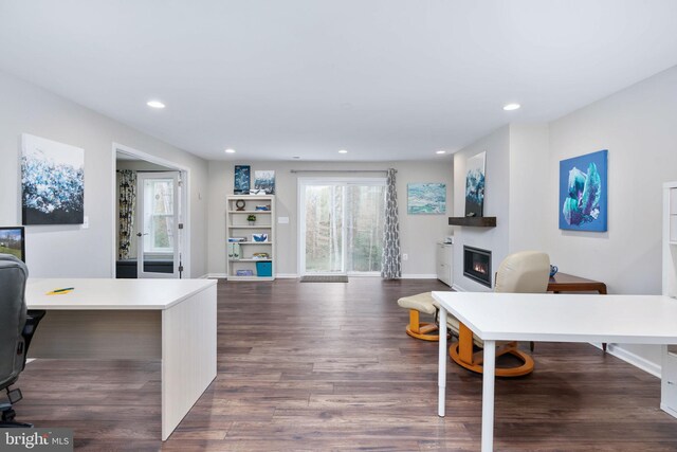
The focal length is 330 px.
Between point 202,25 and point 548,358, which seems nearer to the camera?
point 202,25

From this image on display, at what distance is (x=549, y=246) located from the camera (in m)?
3.82

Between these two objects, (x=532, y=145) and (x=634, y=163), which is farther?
(x=532, y=145)

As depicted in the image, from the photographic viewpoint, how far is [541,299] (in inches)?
80.1

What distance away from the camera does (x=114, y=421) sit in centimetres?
193

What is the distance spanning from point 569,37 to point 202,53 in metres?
2.35

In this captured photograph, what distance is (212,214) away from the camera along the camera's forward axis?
21.9ft

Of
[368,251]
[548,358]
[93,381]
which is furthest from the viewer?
[368,251]

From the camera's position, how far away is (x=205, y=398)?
7.11 feet

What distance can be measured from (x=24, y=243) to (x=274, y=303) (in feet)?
9.07

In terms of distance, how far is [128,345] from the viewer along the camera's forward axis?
1915 mm

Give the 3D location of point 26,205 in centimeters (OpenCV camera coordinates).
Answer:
(-251, -16, 267)

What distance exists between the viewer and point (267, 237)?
6496 millimetres

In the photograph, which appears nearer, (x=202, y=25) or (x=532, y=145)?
(x=202, y=25)

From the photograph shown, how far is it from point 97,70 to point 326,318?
10.3 feet

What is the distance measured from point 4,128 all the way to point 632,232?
5.02m

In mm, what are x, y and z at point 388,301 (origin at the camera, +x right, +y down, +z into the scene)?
(720, 1076, 4758)

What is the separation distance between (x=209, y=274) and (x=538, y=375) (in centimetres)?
582

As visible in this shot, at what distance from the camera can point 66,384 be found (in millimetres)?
2352

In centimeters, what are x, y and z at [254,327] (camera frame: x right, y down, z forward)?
(-91, 109, 358)

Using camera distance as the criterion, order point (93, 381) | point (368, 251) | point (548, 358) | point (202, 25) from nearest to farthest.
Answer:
point (202, 25) → point (93, 381) → point (548, 358) → point (368, 251)

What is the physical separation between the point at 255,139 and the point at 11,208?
2.75 meters

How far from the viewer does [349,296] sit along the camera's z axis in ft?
16.4
